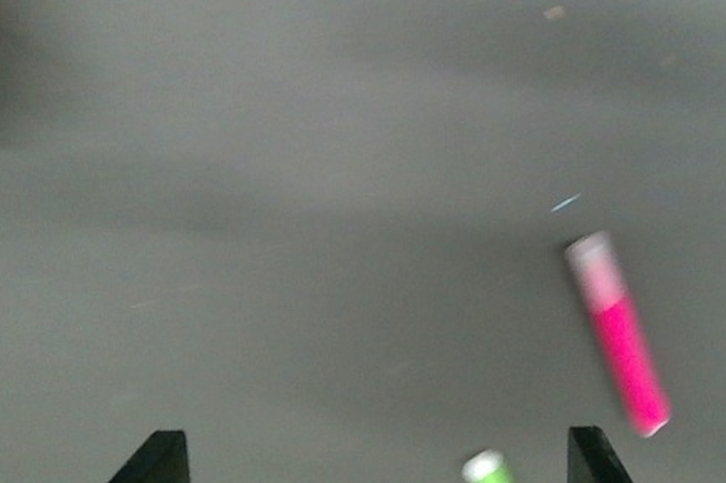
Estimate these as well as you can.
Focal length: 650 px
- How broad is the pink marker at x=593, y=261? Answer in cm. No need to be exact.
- 2 centimetres.
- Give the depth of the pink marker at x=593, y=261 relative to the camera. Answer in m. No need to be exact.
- 0.32 metres.
